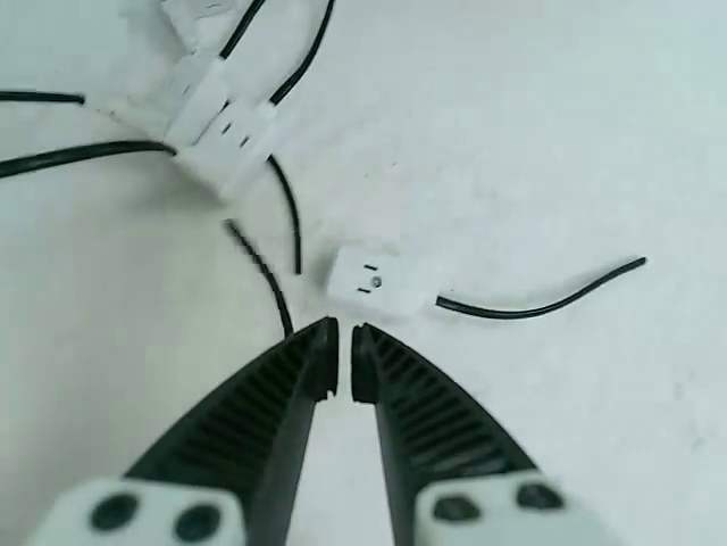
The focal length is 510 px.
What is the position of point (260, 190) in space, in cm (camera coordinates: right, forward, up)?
(-6.3, 28.2, 4.6)

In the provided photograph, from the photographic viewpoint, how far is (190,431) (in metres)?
0.091

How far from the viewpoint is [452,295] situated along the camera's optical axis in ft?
0.910

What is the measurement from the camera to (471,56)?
31.0cm

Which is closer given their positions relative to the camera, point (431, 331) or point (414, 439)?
point (414, 439)

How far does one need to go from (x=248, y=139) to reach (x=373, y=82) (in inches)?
3.24

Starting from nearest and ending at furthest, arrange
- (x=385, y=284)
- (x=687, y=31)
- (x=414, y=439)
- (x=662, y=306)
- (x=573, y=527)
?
(x=573, y=527)
(x=414, y=439)
(x=385, y=284)
(x=662, y=306)
(x=687, y=31)

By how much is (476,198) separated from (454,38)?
102 mm

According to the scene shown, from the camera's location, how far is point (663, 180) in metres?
0.302

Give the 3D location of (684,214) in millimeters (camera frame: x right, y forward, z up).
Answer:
(179, 298, 34)

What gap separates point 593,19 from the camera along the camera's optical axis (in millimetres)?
322

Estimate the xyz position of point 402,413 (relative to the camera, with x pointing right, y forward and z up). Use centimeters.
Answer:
(0.5, 10.1, -2.8)

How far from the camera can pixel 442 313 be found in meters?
0.275

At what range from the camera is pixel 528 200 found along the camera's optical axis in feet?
0.961

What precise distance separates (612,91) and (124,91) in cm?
28.6

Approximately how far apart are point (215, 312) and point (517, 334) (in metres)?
0.160

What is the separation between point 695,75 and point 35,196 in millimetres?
391

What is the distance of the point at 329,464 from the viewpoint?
25.4cm

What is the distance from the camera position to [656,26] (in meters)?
0.325

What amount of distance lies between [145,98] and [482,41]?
199 millimetres

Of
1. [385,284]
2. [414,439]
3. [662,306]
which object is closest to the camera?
[414,439]

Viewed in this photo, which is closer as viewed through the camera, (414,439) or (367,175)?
(414,439)
